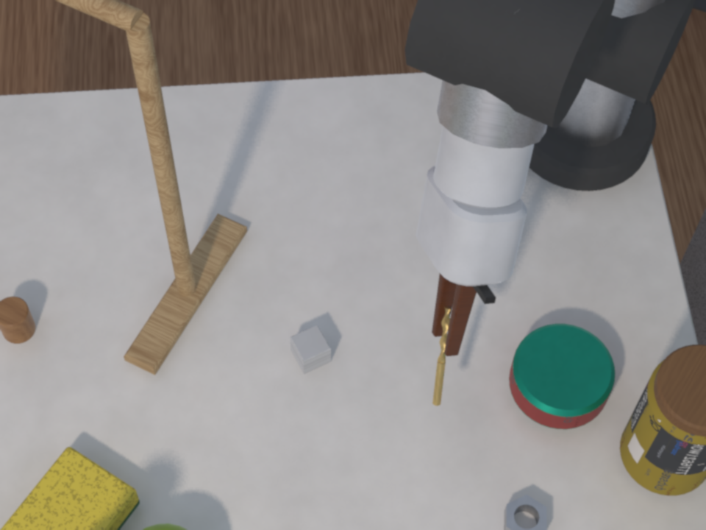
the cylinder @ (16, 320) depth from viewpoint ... 112.8 cm
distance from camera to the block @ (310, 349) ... 113.0 cm
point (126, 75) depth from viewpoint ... 211.2 cm
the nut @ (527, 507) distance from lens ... 108.1 cm
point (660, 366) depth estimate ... 100.6 cm
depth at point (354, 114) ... 128.1 cm
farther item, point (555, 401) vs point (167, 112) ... Point (167, 112)
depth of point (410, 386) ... 114.3 cm
